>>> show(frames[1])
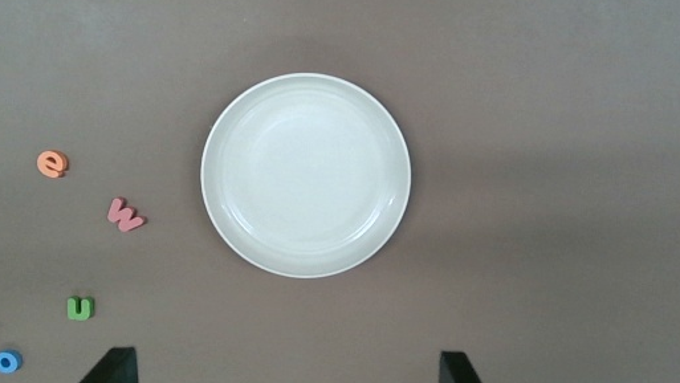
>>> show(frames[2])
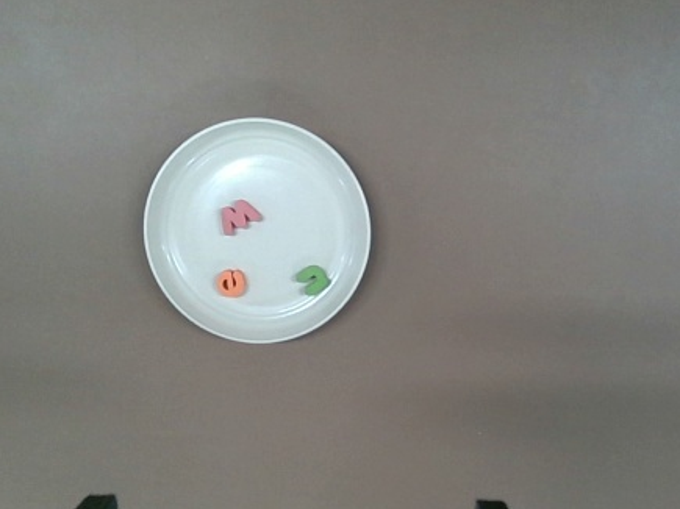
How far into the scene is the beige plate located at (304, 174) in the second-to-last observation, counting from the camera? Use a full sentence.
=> The range from the camera to the beige plate located at (304, 174) in the second-to-last observation is 0.505 meters.
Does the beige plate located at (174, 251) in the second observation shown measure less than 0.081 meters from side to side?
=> no
